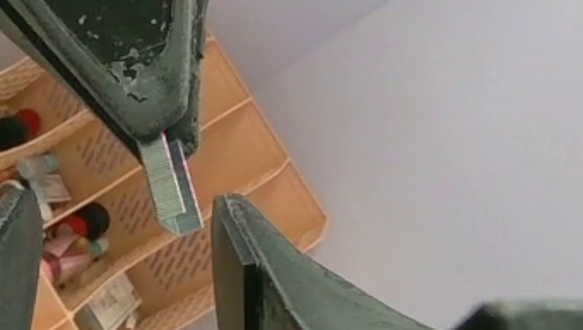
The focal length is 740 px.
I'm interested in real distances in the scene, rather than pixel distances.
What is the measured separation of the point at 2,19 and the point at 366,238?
0.70 metres

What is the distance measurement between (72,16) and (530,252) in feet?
2.22

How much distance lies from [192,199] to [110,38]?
3.9 cm

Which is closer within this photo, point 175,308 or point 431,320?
point 431,320

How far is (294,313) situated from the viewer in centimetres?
8.5

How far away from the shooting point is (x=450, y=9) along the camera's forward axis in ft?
3.03

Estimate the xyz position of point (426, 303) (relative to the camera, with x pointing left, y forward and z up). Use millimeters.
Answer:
(-129, 787, -137)

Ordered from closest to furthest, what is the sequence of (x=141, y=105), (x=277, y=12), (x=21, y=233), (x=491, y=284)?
(x=21, y=233)
(x=141, y=105)
(x=491, y=284)
(x=277, y=12)

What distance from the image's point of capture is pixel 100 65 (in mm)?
150

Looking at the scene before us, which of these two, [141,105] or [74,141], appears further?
[74,141]

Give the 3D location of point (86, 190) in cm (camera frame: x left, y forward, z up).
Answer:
(25.2, 88.7, -3.2)

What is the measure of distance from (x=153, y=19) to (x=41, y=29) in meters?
0.02

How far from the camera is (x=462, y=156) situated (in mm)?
837

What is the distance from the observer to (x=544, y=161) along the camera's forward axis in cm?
79.7

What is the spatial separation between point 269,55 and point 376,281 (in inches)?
12.84

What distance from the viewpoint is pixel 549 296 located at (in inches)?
28.98

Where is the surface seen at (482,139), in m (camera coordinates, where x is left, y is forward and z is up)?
(-0.197, 0.834, 0.029)

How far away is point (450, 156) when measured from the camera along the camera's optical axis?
33.23 inches

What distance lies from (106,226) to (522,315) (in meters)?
0.88

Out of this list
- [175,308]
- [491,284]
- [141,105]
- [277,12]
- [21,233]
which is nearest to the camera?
[21,233]

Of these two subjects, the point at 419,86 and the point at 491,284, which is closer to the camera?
the point at 491,284

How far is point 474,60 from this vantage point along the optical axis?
881 millimetres

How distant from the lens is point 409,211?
836mm
